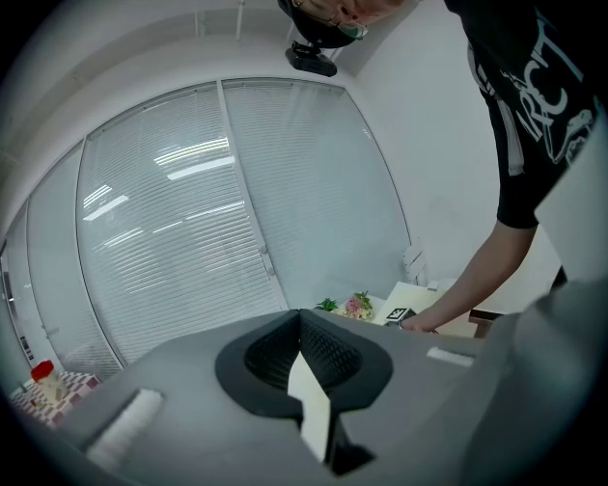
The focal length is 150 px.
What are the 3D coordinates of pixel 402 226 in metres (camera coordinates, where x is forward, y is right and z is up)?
(1.025, 0.786, 0.134)

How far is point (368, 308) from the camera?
59.1 cm

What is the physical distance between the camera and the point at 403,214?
1.044m

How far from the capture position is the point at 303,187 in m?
0.752

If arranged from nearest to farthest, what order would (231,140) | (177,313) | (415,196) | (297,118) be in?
(177,313), (231,140), (297,118), (415,196)

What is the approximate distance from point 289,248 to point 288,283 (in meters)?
0.174

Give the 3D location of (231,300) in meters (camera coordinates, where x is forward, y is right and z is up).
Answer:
(0.605, -0.336, -0.266)

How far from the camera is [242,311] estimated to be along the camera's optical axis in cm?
62.0

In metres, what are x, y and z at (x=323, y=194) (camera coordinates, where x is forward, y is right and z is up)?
(0.791, 0.112, 0.275)

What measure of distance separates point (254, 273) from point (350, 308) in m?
0.465

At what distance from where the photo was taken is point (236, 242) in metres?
0.627

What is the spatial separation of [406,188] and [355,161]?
49.3 cm

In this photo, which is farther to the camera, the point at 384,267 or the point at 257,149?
the point at 384,267

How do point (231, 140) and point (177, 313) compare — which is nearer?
point (177, 313)

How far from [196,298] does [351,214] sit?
935mm

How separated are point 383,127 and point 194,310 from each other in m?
1.799

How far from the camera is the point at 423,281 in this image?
40.65 inches

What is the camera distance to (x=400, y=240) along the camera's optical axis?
1007 millimetres

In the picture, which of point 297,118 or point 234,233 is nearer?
point 234,233

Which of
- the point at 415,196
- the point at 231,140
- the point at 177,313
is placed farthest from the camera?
the point at 415,196

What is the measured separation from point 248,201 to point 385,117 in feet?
4.348

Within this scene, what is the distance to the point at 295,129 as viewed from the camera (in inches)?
29.65

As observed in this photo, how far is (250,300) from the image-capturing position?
0.637m
